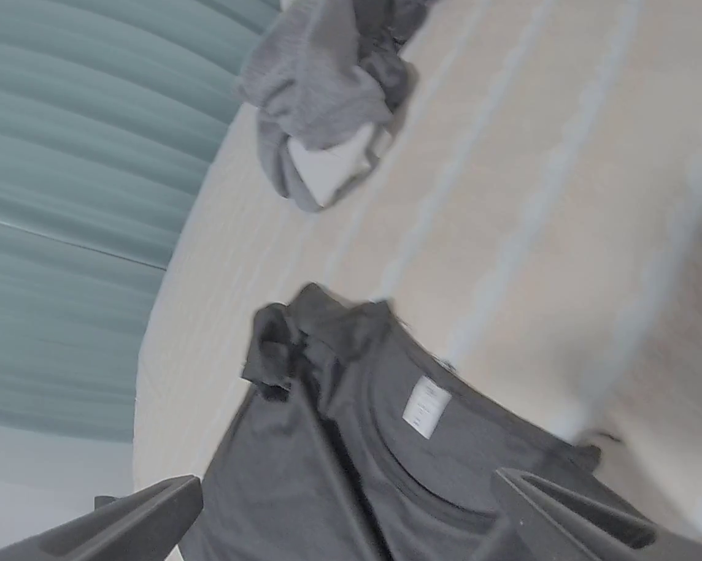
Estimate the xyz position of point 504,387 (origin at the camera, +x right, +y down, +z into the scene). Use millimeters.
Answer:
(82, 55, 153)

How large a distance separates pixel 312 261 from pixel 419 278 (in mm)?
141

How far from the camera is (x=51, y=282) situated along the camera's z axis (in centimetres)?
122.7

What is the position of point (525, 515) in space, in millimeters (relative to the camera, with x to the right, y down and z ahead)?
(46, 59, 62)

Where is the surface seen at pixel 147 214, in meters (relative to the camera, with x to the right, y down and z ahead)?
(-0.950, -0.333, 1.333)

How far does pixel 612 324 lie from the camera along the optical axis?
0.405ft

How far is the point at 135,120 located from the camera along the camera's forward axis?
1.110 meters

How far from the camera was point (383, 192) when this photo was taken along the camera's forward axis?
278 mm

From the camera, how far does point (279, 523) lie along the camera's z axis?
0.787ft

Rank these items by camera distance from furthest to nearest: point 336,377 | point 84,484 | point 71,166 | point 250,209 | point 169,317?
point 84,484 > point 71,166 > point 169,317 > point 250,209 > point 336,377

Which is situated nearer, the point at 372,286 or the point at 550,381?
the point at 550,381

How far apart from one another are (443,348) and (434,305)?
0.099 feet

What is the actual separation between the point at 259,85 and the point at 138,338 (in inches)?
71.70

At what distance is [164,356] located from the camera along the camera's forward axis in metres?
0.805

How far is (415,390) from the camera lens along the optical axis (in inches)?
7.55

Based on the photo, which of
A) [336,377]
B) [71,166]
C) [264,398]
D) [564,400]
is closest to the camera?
[564,400]

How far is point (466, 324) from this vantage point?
183 mm

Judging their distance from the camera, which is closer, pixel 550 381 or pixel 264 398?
pixel 550 381

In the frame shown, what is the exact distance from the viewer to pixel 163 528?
58mm

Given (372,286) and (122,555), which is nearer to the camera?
(122,555)

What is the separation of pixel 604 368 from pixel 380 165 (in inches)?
9.56

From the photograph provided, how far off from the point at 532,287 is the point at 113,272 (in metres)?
1.779

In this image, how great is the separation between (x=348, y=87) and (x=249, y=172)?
433mm
